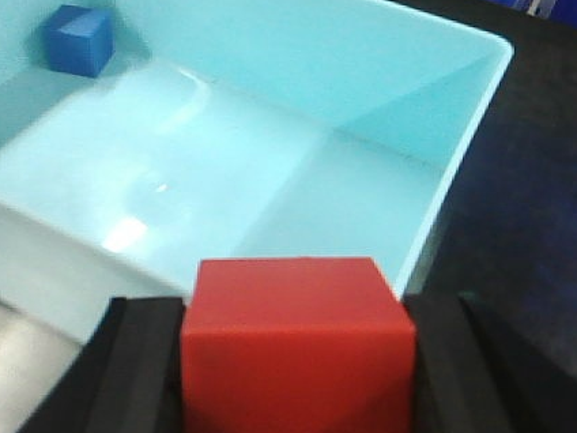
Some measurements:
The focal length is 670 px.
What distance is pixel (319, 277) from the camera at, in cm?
12.1
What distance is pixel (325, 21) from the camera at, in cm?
41.9
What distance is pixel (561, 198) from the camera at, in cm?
44.9
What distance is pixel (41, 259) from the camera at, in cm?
29.2
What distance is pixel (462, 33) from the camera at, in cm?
38.8
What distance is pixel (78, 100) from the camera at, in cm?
46.1
